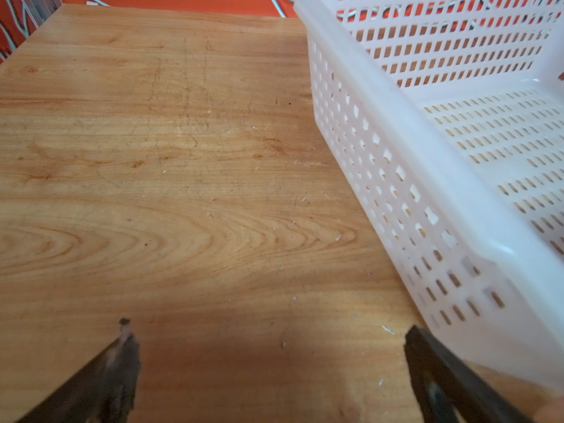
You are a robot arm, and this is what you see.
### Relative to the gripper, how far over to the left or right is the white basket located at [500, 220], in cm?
Right by 6.5 cm.

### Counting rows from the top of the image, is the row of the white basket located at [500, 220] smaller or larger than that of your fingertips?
Smaller.

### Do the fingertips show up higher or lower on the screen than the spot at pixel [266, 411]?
Higher.

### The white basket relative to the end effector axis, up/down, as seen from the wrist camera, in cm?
Up by 5.1 cm.

